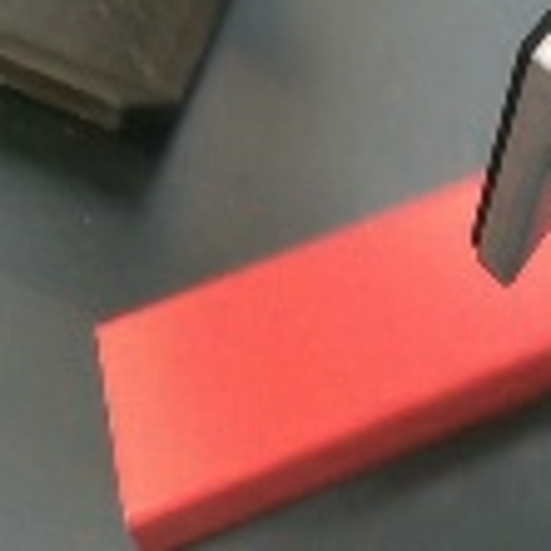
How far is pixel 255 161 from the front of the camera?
0.24m

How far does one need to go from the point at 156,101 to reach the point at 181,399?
7.7 centimetres

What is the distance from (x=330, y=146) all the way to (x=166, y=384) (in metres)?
0.09

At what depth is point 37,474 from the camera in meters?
0.21

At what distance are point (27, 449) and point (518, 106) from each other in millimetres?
152

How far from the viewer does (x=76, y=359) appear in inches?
8.71

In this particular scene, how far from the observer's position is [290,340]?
7.58 inches

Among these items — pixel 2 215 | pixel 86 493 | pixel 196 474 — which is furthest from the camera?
pixel 2 215

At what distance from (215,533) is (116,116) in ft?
0.28

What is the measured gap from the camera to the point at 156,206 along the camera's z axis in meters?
0.24

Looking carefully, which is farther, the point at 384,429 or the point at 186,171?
the point at 186,171

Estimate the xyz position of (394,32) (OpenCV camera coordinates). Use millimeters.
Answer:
(41, -62, 259)

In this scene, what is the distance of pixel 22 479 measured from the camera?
0.21 m

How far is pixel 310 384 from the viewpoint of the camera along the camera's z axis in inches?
7.41

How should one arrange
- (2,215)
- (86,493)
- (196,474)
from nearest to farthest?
(196,474)
(86,493)
(2,215)

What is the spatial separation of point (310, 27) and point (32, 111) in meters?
0.10

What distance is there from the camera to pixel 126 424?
0.610 feet

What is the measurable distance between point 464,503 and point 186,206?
103 mm

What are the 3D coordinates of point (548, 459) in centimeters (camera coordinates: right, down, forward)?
(7.2, 3.6, 20.5)

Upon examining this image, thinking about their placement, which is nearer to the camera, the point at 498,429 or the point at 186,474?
the point at 186,474

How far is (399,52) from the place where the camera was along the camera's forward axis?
0.26m

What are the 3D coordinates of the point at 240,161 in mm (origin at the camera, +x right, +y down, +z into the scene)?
(-11, -27, 243)

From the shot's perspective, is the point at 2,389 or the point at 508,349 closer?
the point at 508,349
